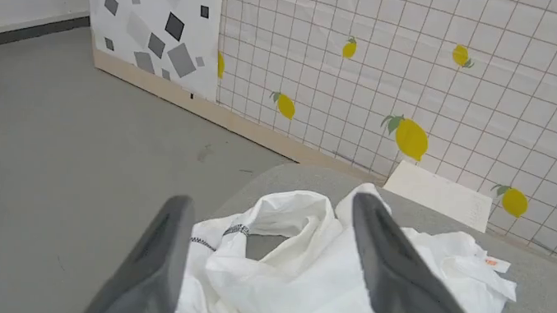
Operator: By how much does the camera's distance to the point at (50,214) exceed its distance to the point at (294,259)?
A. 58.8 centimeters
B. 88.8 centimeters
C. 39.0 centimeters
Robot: A.
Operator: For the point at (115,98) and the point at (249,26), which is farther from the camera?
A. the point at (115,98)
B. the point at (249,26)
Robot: A.
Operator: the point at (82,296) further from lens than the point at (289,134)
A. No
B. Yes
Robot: A.
